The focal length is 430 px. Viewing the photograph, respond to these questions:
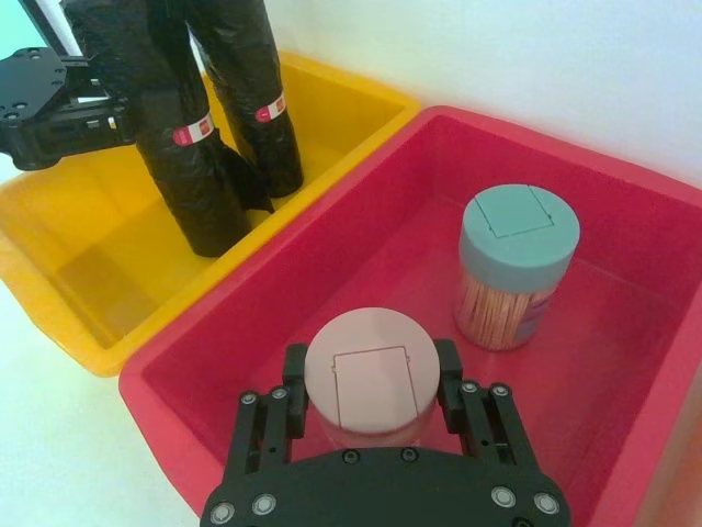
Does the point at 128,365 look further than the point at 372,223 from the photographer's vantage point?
No

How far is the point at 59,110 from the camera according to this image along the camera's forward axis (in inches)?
7.76

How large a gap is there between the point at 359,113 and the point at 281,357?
17.9 centimetres

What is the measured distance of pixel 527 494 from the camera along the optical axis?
0.091 metres

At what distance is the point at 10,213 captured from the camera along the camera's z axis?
0.879 ft

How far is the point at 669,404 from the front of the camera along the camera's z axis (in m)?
0.147

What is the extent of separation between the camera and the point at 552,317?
241mm

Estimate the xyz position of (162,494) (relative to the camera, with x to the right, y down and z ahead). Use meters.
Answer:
(-0.094, 0.114, 0.210)

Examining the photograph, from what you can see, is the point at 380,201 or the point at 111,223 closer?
the point at 380,201

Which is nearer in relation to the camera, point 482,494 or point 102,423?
point 482,494

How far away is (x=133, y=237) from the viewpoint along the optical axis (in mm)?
317

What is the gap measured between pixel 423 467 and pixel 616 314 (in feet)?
0.624

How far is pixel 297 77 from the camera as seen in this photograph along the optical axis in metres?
0.330

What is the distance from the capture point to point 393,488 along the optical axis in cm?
9.3

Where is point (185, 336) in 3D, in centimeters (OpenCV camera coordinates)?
(-7.4, 3.2, 18.9)

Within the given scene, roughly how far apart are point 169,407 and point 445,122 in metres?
0.217

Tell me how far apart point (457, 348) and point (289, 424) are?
0.130m

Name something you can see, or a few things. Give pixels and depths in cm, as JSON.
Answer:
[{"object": "pink-lidded jar", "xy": [371, 378], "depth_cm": 14.8}]
